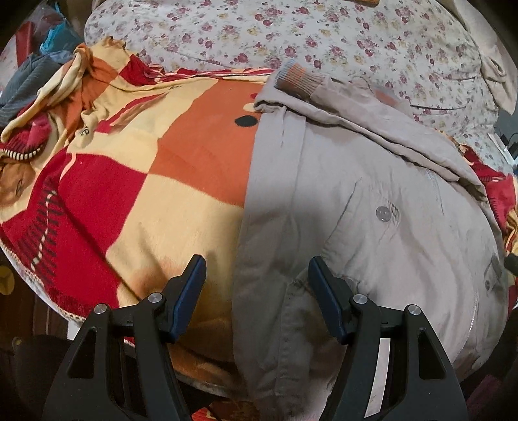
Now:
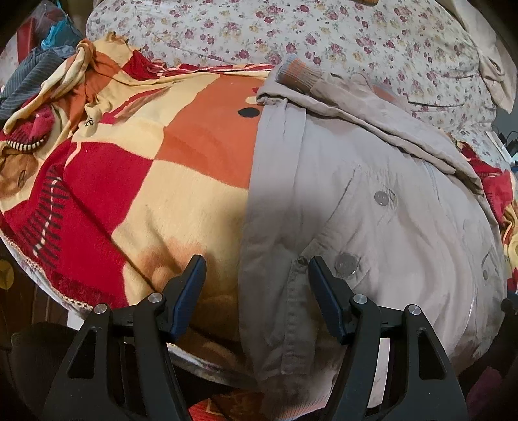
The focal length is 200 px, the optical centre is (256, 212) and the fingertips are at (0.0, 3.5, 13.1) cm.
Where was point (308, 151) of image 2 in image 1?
[308, 163]
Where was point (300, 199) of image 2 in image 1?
[298, 218]
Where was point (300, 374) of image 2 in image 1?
[294, 395]
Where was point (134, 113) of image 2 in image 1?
[130, 122]
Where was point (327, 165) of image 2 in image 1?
[328, 179]
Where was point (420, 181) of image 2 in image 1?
[423, 193]
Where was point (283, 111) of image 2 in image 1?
[281, 119]
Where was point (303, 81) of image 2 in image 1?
[303, 87]
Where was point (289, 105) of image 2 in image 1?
[288, 113]
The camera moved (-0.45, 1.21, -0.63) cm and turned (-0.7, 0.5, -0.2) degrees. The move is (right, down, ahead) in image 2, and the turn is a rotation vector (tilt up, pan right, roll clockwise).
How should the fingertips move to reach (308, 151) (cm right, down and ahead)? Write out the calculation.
Match in image 1: (308, 163)
Lens distortion: too large to triangulate
Estimated depth ≈ 17.4 cm
Right of the camera ≈ 4.8 cm
Down from the camera ≈ -5.6 cm
Offset = (right, down, depth) − fingertips = (4.8, -5.6, 17.4) − (0.0, 3.5, 13.1) = (4.8, -9.1, 4.3) cm
Between the fingers? no
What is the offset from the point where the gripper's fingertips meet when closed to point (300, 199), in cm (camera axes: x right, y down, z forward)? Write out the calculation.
Match in image 1: (298, 218)
Lens distortion: small
With the camera's turn undone = (298, 218) rotated by (0.7, -0.5, 0.2) degrees = (296, 216)
Disparity in y = 216 − 199 = 17 px
Pixels from centre = 216 − 212 = 4 px
Depth = (focal length × move down − pixels from centre × move ahead) ÷ disparity = (200 × 1.21 − 4 × (-0.63)) ÷ 17 = (242 − (-2.52)) ÷ 17 = 244.52 ÷ 17 = 14.4 cm
Right of the camera = (x − centre x) × depth ÷ focal length = (300 − 256) × 14.4 ÷ 200 = 3.2 cm
Down from the camera = (y − centre y) × depth ÷ focal length = (199 − 212) × 14.4 ÷ 200 = -0.9 cm
Offset = (right, down, depth) − fingertips = (3.2, -0.9, 14.4) − (0.0, 3.5, 13.1) = (3.2, -4.4, 1.3) cm
Between the fingers? no
